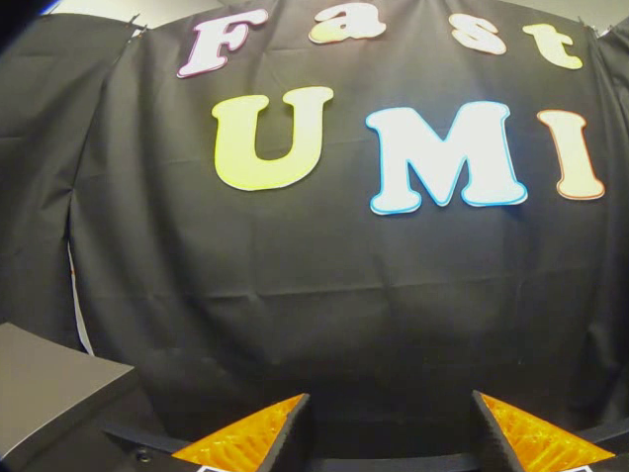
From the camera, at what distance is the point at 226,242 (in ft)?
2.57

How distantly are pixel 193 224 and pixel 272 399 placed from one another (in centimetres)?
54.5

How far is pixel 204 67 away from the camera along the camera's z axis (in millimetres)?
857

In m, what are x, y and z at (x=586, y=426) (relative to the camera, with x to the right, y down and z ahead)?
(0.776, 0.650, 0.536)

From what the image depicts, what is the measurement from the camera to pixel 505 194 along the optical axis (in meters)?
0.62

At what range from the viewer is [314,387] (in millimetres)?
706

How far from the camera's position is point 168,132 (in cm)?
83.4

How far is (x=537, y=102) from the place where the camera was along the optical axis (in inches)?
25.43

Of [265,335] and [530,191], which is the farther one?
[265,335]

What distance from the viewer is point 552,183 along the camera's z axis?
606 millimetres

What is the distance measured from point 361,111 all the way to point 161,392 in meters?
1.03

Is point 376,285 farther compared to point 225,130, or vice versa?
point 225,130

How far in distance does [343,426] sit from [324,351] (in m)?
0.25

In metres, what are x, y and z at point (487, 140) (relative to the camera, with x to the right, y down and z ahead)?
(0.375, -0.267, 0.639)

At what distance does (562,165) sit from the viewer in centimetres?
60.7

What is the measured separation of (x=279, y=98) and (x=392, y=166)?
0.39 metres

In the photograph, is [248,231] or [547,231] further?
[248,231]
